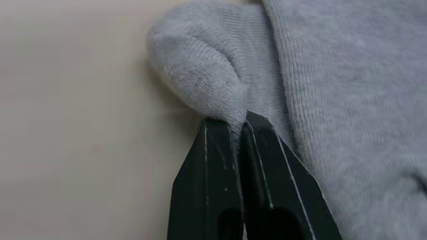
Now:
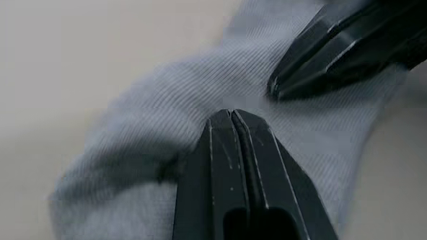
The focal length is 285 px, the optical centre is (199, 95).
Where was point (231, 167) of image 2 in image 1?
on the gripper
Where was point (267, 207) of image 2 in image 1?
on the gripper
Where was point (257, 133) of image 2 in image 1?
on the gripper
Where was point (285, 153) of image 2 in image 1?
on the gripper
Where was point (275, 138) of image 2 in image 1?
on the gripper
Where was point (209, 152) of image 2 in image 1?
on the gripper
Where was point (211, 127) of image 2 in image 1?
on the gripper
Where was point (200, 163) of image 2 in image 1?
on the gripper
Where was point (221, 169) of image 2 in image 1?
on the gripper
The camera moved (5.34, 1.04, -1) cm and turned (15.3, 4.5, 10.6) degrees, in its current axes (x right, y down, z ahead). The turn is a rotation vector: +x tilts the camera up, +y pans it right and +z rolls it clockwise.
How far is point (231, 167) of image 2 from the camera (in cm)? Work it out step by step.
In image 1: it moves with the camera, so can't triangulate
Estimated depth ≈ 6.4 cm
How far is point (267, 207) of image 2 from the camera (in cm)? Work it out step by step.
In image 1: it moves with the camera, so can't triangulate
Estimated depth ≈ 5.6 cm
